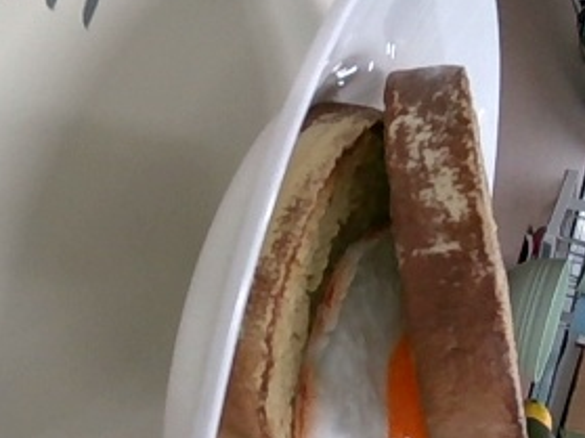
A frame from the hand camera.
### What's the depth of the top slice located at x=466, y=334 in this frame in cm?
15.8cm or so.

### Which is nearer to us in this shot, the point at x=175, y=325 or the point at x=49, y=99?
The point at x=49, y=99 is the nearer one.

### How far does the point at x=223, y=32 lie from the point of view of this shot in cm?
The point at x=223, y=32 sits about 22.4cm away.

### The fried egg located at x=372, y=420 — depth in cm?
17.7cm or so.

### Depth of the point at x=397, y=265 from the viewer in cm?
Estimated at 18.1cm.

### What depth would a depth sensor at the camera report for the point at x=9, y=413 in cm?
That's 17.2cm.

